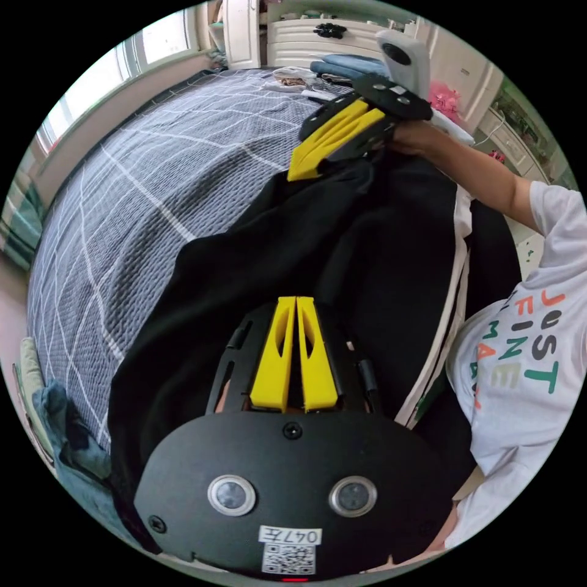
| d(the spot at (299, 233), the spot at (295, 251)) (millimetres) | 30 |
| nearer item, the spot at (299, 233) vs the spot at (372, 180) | spot at (299, 233) |
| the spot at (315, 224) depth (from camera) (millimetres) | 230 |
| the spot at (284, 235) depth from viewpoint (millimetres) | 230 |
